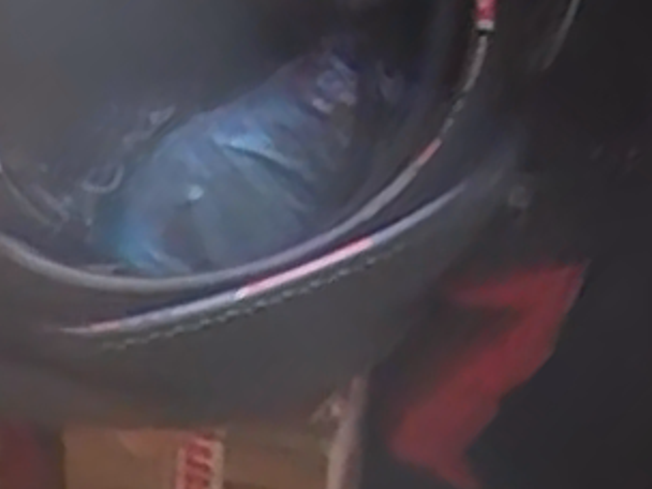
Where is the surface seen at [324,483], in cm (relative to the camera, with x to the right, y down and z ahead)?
(-0.2, 24.3, 139.7)

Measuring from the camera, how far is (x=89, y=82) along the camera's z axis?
1.656 m

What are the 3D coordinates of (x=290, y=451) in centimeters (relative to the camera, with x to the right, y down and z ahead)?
(-3.7, 21.0, 139.0)

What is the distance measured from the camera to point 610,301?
1.625 metres

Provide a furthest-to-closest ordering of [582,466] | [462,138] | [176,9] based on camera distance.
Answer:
[582,466] → [176,9] → [462,138]

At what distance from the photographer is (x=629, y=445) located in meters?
1.744

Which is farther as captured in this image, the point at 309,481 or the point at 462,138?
the point at 309,481

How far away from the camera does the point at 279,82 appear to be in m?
1.497

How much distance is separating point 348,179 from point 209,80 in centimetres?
30.2

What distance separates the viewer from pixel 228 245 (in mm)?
1367

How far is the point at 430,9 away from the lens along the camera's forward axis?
4.504ft

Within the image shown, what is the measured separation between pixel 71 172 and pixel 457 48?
1.848 feet

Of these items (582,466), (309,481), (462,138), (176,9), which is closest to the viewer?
(462,138)

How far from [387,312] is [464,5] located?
0.318 m

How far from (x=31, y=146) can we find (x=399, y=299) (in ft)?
1.876

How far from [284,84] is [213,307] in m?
0.343

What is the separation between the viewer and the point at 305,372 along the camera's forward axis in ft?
4.488

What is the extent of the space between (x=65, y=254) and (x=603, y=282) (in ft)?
2.079

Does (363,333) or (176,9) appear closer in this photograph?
(363,333)

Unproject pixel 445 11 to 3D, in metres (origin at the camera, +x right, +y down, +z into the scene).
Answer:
(0.121, -0.236, 1.356)

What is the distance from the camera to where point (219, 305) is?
1.239m

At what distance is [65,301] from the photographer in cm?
137.8

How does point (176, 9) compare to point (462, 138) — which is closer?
point (462, 138)
